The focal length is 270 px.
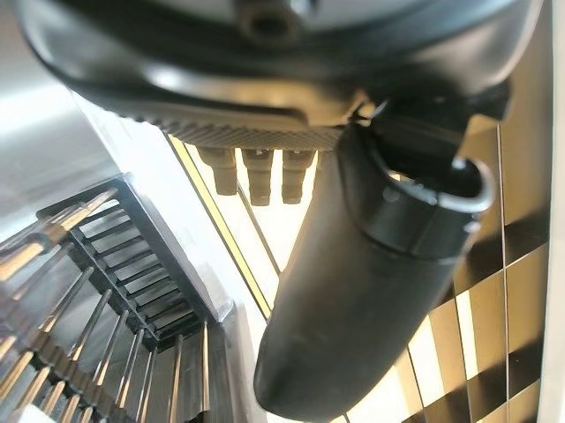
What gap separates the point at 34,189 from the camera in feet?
0.902

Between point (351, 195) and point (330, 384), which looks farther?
point (330, 384)

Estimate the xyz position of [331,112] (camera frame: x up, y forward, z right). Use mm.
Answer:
(23, 56, 8)

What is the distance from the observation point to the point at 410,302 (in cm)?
6.1

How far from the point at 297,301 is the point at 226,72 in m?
0.054

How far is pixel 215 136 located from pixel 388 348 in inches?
2.82

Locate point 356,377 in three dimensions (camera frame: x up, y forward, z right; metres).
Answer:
(-0.043, 0.076, 0.017)

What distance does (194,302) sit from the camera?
352mm

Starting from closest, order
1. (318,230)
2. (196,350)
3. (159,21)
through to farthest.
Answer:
(159,21), (318,230), (196,350)

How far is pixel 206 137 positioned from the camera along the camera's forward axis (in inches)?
2.85

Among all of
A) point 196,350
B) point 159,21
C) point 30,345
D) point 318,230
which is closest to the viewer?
point 159,21

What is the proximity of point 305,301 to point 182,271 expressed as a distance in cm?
30.8

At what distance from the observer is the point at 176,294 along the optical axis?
1.118 feet

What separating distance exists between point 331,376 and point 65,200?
0.325m

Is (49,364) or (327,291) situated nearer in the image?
(327,291)

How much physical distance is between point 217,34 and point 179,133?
0.033 m

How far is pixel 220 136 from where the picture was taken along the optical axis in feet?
0.238

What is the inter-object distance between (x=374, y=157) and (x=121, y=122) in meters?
0.342

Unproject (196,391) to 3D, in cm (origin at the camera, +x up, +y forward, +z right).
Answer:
(-17.5, 28.3, -10.2)

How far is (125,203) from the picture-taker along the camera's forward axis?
0.292 metres

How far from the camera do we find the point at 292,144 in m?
0.078

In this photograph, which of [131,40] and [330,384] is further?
[330,384]

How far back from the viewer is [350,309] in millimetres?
64
